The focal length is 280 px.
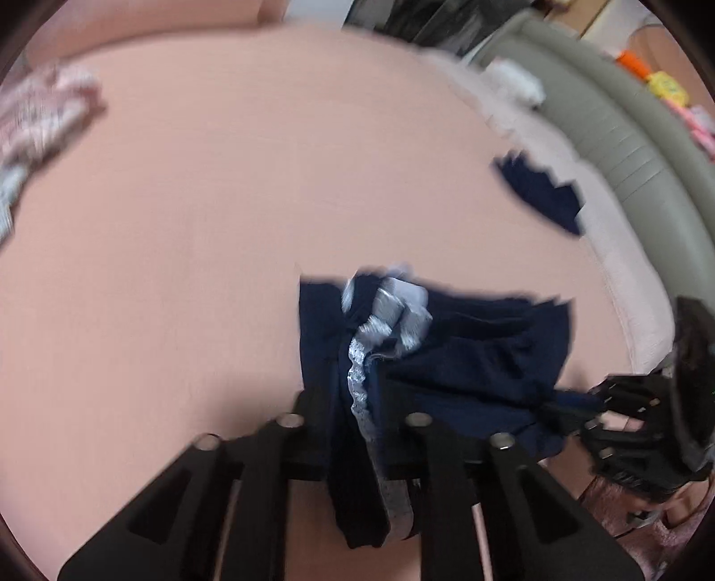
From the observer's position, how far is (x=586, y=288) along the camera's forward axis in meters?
0.304

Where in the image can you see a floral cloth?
(35, 116)

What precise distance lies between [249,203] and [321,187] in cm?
5.5

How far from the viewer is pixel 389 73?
42.2 centimetres

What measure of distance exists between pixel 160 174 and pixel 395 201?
18.1 cm

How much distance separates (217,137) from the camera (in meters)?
0.177

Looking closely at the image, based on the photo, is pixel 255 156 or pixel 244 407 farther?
pixel 255 156

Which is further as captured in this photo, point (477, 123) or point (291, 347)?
point (477, 123)

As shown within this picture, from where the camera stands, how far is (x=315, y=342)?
0.133 meters

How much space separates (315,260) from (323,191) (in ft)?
0.202

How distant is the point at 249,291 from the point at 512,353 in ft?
0.525

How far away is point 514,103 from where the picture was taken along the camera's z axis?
2.226 feet

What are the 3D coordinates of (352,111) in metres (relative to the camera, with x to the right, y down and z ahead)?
(-0.002, -0.214, 0.266)

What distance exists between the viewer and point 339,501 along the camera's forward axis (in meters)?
0.102

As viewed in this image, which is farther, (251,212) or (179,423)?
(251,212)

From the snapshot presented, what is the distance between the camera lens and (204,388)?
0.349ft

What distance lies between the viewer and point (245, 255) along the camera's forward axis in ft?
0.468

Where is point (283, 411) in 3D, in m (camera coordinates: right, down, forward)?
(-0.032, 0.052, 0.115)

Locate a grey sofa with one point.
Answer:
(626, 134)
